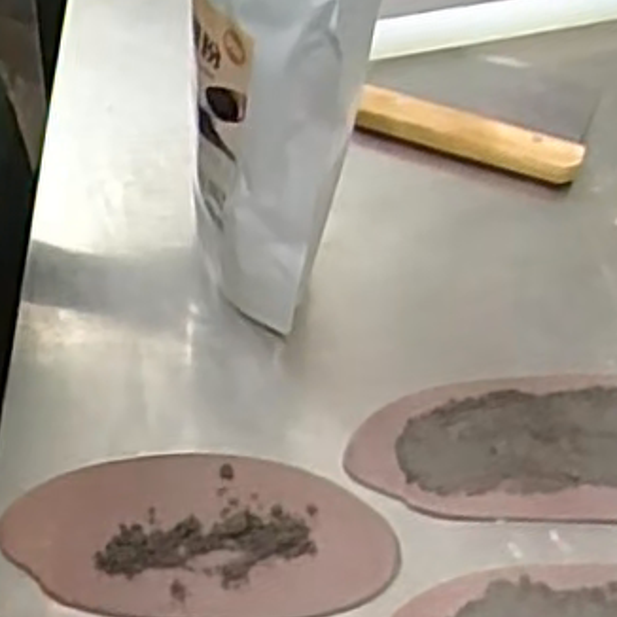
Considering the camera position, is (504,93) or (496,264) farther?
(504,93)

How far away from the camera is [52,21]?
2.753ft

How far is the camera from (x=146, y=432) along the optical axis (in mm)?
596

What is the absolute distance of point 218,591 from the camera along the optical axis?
537mm

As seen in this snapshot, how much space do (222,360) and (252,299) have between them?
4.8 cm

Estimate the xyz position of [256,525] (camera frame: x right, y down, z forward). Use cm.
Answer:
(-2.6, 10.7, 55.8)

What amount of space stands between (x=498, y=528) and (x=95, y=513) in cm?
20.1

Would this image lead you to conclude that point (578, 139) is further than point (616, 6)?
No

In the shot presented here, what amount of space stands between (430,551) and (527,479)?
0.222 ft

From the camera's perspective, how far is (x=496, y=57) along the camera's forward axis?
31.29 inches

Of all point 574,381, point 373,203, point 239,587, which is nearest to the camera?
point 239,587

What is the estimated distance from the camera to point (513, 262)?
68.6 cm

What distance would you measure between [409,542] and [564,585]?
0.248ft

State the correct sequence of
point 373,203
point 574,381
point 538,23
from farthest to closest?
point 538,23
point 373,203
point 574,381

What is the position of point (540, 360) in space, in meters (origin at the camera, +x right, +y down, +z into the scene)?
(0.127, 0.029, 0.640)

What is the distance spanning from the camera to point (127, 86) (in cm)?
77.0

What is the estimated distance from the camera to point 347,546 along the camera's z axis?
1.831 feet

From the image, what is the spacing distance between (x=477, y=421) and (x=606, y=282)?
0.129 metres

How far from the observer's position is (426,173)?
72.7cm

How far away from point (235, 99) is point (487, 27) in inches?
12.37

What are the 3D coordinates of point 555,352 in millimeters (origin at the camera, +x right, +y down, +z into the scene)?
(136, 25, 644)

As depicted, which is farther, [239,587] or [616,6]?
[616,6]

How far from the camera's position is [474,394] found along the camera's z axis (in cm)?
62.2
